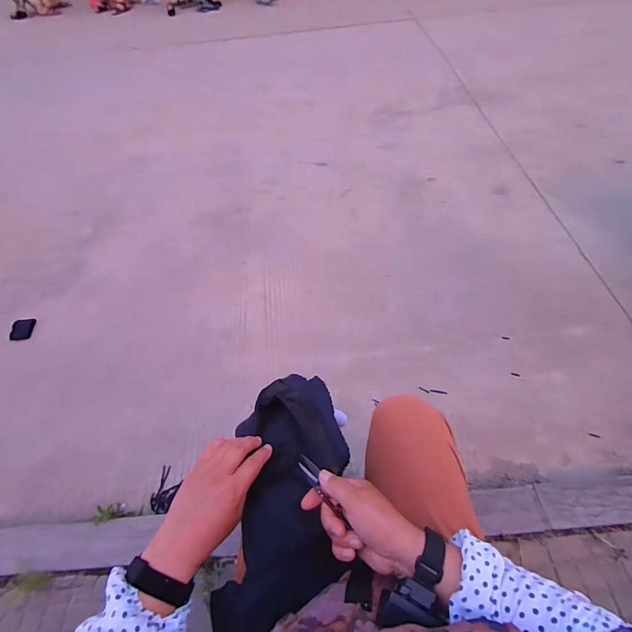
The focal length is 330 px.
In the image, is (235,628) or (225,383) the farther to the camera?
(225,383)

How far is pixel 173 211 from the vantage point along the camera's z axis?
1901 millimetres

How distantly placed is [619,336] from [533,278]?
352 mm

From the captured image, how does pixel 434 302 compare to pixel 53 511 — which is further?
pixel 434 302

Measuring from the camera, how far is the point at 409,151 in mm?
2178

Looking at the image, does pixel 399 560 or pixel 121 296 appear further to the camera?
pixel 121 296

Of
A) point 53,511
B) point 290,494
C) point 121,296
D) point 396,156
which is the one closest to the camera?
point 290,494

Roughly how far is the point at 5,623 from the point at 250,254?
4.480 feet

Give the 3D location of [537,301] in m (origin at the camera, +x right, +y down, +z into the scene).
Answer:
(0.874, -0.060, 1.293)

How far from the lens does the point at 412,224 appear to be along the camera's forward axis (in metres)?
1.647

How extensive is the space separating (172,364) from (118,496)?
46.9cm

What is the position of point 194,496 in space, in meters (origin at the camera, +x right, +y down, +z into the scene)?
(-0.150, 0.222, 0.412)

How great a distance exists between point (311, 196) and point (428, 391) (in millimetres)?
1214

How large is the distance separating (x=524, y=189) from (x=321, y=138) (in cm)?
127.8

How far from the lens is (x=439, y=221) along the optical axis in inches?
64.04

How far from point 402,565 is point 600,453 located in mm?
1029

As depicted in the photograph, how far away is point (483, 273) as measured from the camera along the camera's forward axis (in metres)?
1.399

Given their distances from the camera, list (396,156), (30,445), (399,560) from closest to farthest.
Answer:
(399,560) → (30,445) → (396,156)

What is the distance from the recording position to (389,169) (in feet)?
6.697

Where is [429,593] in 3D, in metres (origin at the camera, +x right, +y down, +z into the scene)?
(0.118, 0.287, 0.341)

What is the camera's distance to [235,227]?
174.3 centimetres

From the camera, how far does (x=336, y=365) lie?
121.8cm

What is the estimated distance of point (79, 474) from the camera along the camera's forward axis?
1.096m
